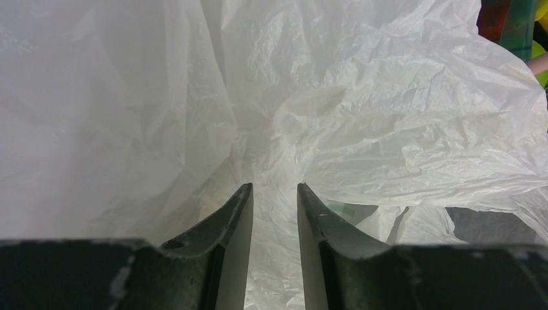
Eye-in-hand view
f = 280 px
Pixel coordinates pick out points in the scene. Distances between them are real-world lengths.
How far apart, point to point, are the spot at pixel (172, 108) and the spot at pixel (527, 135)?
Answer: 19.4 cm
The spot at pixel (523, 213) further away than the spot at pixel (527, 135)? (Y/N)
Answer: Y
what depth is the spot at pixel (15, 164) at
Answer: 13.8 cm
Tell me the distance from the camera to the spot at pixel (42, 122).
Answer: 14.2 cm
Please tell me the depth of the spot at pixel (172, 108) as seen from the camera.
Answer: 15.8 cm
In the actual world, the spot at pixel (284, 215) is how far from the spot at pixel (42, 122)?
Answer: 14.3 cm
